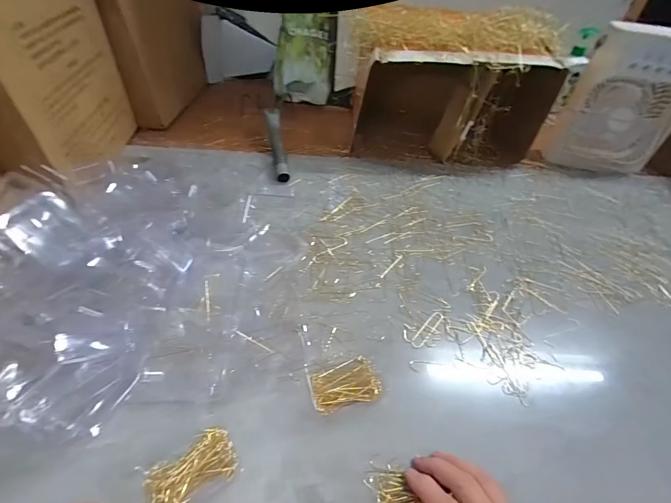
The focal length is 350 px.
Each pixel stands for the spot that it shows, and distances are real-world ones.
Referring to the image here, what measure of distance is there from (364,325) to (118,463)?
10.99 inches

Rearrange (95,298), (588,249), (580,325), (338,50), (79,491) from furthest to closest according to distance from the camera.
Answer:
1. (338,50)
2. (588,249)
3. (580,325)
4. (95,298)
5. (79,491)

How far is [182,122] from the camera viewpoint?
0.773 meters

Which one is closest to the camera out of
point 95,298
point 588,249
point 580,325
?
point 95,298

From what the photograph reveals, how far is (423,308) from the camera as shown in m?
0.452

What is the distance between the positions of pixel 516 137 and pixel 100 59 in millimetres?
774

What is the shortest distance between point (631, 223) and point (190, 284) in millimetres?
798

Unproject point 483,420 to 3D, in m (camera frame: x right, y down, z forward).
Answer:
(0.161, 0.183, 0.380)

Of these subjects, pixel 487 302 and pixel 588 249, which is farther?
pixel 588 249

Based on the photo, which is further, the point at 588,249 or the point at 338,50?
the point at 338,50

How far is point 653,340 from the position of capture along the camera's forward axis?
1.509 ft

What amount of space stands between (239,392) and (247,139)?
54.9 cm

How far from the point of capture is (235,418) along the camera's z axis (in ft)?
1.137

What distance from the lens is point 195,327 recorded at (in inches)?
15.93

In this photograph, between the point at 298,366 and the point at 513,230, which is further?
the point at 513,230

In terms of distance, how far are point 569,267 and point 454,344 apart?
0.254m

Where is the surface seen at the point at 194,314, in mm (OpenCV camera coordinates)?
(-167, 74, 412)

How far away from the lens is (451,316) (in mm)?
449

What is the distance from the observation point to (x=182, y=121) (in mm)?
776

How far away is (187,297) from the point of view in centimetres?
42.2

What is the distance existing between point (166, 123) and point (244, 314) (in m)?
0.551

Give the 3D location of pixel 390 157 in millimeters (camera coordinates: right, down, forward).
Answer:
(111, -192, 714)

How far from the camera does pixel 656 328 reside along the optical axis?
18.37 inches
